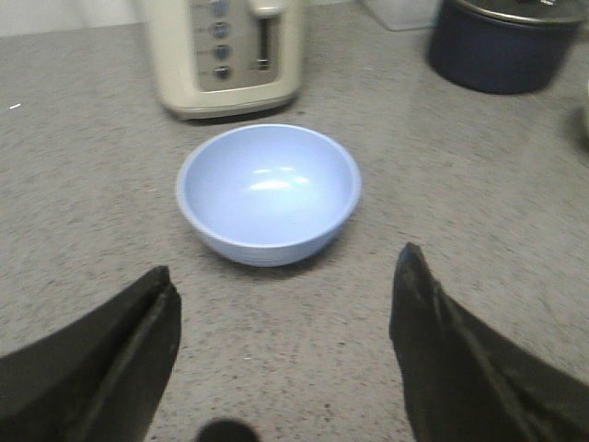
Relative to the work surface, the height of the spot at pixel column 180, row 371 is 0.0 cm.
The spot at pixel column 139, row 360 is 20.4 cm above the work surface.
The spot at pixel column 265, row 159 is 2.9 cm above the work surface.
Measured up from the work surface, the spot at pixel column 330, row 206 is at 2.1 cm.
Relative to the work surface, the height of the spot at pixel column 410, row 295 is 20.0 cm.
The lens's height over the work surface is 28.8 cm.
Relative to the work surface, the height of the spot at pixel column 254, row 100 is 2.8 cm.
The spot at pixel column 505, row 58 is 4.5 cm above the work surface.
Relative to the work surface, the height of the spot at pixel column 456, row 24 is 6.4 cm.
